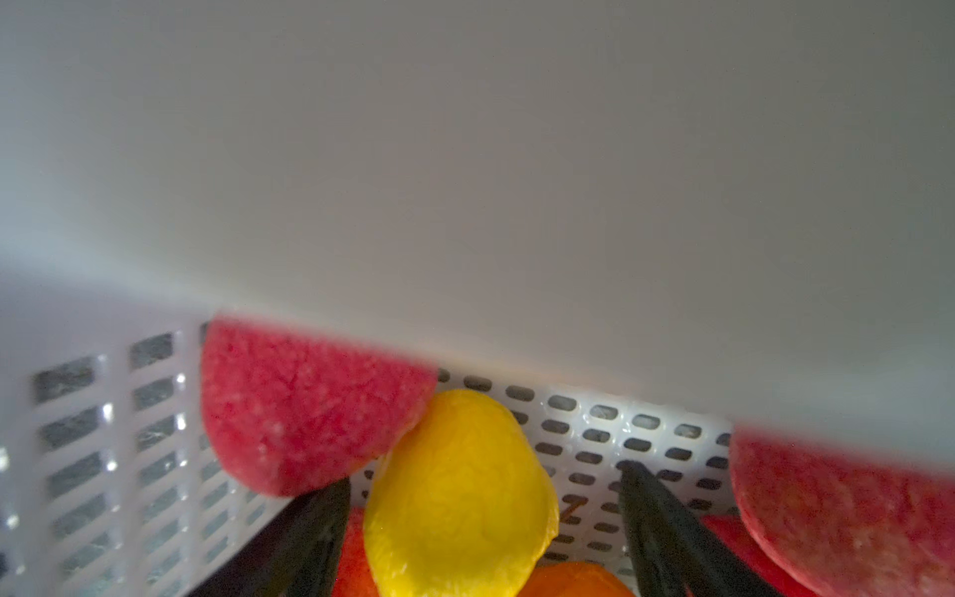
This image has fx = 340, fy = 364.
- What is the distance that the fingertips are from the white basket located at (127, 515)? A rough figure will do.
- From the end effector fingertips to the white basket located at (127, 515) it is 9 cm.
